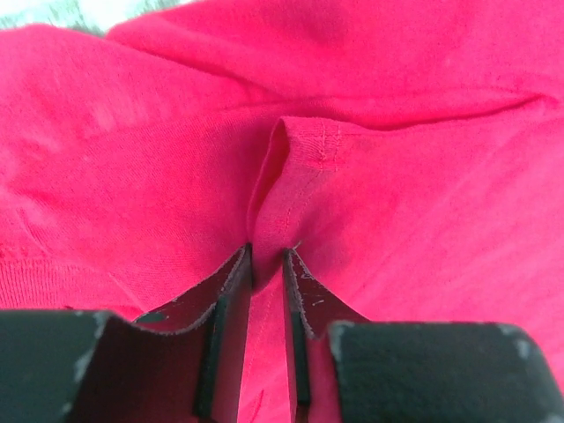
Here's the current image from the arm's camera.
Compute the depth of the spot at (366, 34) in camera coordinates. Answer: 4.9 in
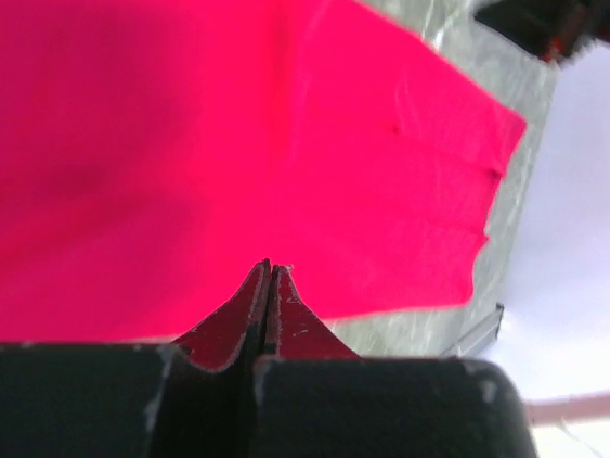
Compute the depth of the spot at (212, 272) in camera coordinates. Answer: 10.7 in
